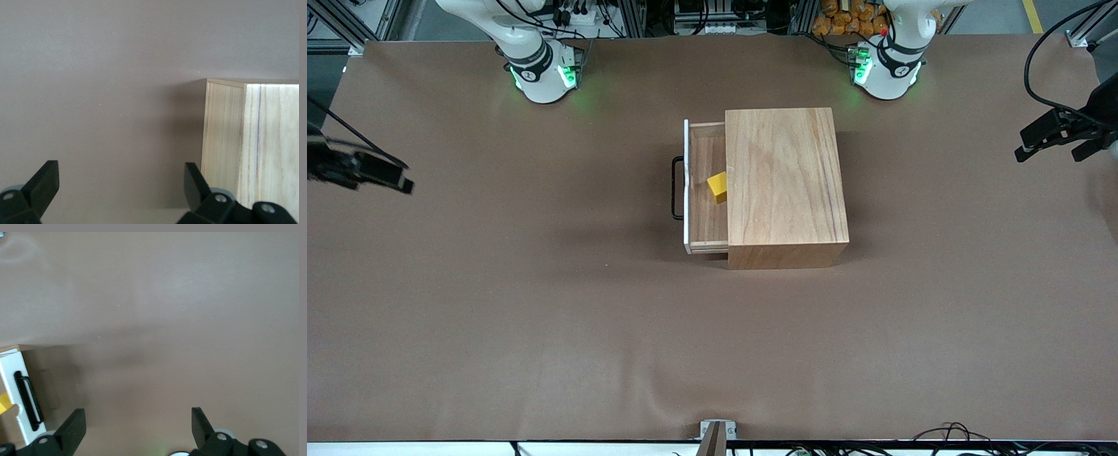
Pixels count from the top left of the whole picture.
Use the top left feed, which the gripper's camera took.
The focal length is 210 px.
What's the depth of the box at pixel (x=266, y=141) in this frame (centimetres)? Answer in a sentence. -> I'd estimate 43.0 centimeters.
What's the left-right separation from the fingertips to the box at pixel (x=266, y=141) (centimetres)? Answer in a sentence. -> My estimate is 27.6 centimeters to the right.
